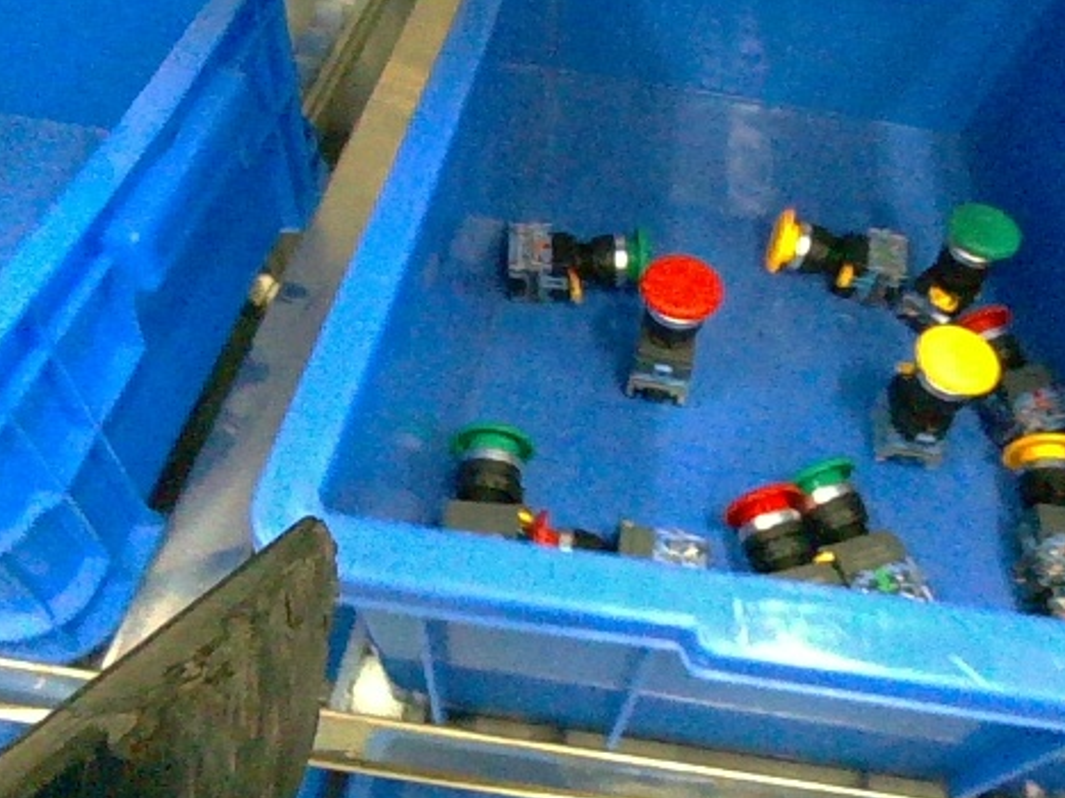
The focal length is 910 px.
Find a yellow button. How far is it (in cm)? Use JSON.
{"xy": [956, 363], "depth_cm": 41.4}
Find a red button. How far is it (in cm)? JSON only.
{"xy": [680, 290], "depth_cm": 42.5}
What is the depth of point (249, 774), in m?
0.082
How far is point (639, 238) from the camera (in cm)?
50.5
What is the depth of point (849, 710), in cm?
28.3
